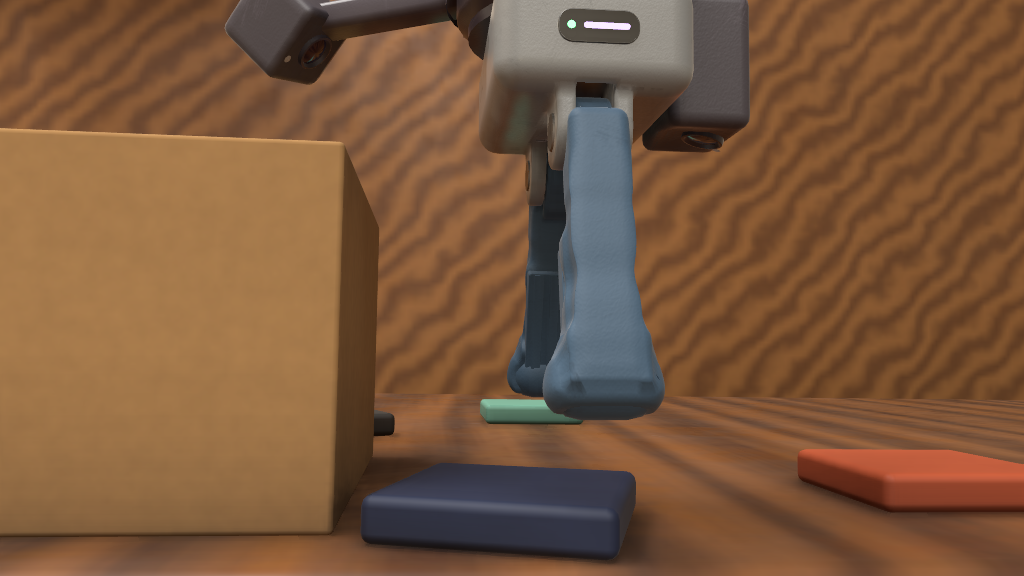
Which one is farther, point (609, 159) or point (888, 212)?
point (888, 212)

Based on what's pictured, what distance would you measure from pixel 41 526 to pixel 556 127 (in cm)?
15.6

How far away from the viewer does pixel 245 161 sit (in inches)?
8.24

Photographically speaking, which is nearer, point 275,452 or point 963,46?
point 275,452

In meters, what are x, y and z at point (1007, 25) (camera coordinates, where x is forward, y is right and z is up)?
(1.063, 0.639, 0.339)

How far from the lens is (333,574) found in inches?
6.87

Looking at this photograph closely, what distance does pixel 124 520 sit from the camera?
0.200 m

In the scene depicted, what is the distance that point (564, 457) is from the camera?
0.362 meters

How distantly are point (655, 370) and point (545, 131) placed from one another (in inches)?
3.36

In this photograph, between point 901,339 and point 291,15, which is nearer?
point 291,15

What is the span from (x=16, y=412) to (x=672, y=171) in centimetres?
88.1

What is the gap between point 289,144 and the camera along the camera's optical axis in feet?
0.691

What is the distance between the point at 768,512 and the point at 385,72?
832 mm

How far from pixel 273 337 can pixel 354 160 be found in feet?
2.582

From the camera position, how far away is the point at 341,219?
21.1cm

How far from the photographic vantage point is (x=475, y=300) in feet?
3.180

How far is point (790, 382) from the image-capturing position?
39.38 inches

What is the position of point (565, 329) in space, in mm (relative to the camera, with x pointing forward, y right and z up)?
(178, 12, -9)

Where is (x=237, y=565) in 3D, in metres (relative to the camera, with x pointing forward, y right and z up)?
(0.177, -0.059, -0.059)

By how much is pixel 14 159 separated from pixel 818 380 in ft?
3.126

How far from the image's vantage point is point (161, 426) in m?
0.203

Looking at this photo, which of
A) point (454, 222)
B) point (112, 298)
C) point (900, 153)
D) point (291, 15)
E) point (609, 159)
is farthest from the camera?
point (900, 153)

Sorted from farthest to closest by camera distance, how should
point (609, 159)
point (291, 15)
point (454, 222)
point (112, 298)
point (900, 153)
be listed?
point (900, 153) > point (454, 222) > point (291, 15) > point (112, 298) > point (609, 159)
